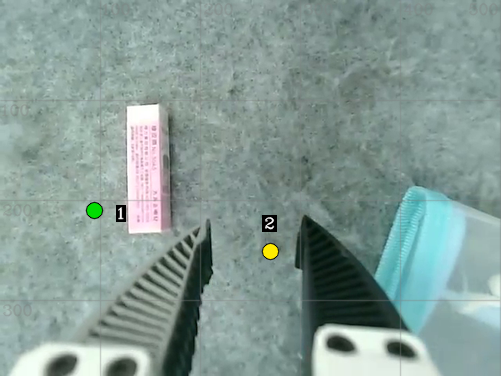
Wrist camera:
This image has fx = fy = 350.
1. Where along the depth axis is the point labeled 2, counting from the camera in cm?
16.5cm
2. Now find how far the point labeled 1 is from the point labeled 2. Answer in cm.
8.6cm
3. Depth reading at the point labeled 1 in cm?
17.0cm
